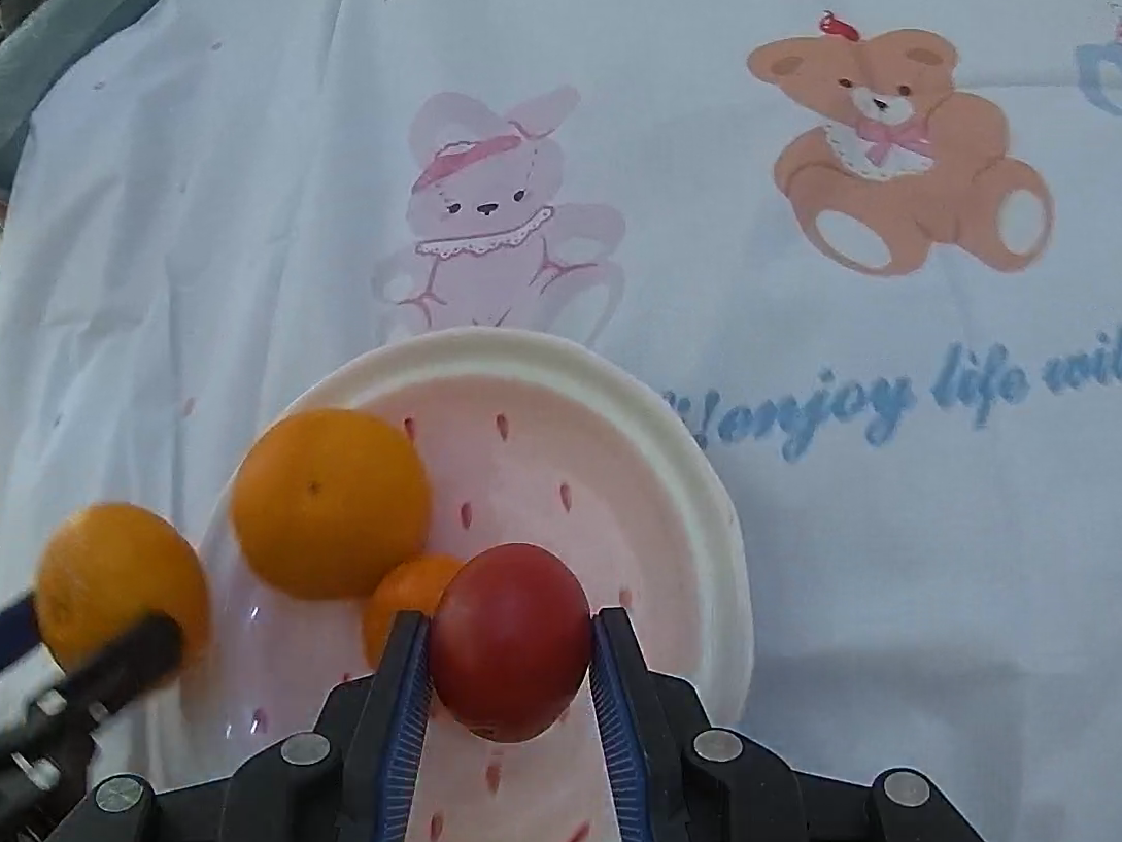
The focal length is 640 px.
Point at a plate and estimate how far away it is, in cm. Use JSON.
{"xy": [641, 505], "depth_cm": 17.7}
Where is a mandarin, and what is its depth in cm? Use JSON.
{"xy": [409, 593], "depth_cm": 17.6}
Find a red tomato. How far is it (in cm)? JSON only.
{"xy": [509, 644], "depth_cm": 10.3}
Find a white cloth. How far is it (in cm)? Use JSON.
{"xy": [898, 247], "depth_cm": 16.6}
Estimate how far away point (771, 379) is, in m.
0.17
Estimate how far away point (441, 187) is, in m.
0.27
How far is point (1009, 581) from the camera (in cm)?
12.6
